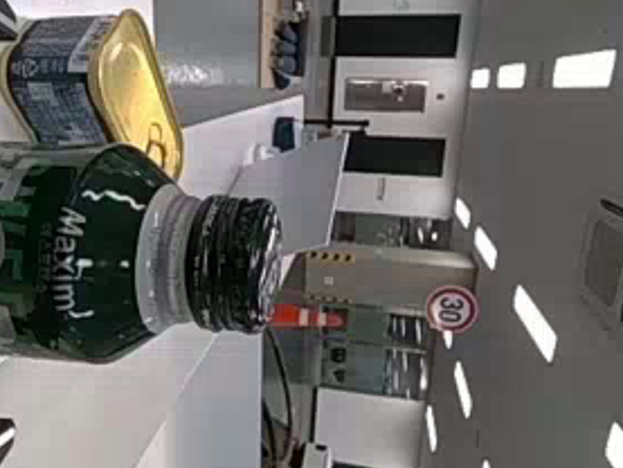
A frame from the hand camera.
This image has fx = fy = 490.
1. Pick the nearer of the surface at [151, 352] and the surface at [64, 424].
The surface at [64, 424].
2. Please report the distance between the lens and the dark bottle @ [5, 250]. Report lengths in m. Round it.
0.11m.
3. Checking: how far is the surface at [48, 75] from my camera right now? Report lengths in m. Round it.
0.19m.
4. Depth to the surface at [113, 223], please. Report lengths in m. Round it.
0.12m.
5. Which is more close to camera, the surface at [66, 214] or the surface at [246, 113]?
The surface at [66, 214].
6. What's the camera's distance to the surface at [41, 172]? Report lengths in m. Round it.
0.12m.
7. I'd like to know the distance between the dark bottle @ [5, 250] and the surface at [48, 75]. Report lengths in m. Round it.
0.11m.
